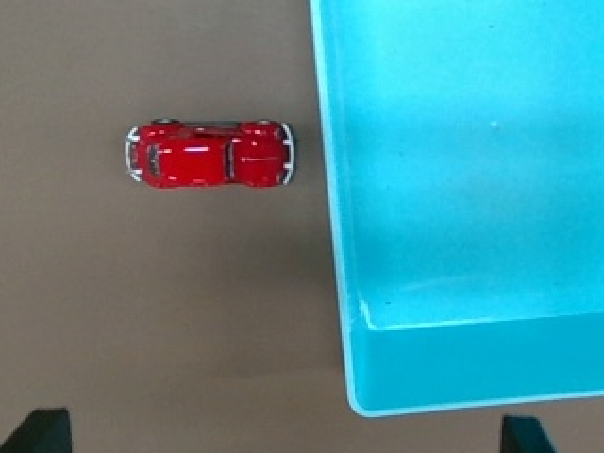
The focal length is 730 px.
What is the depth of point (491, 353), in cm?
51.6
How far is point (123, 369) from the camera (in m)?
0.56
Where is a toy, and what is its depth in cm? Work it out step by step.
Position in the image: (170, 153)
Endpoints: (125, 153), (293, 153)
Size in the image = 293 - 125 = 168 px
Physical size ≈ 11.7 cm
Distance = focal length · physical size / size in the image = 730 · 11.7 / 168 = 50.8 cm
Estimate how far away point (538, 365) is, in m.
0.50
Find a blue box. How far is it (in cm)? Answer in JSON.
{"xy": [527, 27], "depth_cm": 50.9}
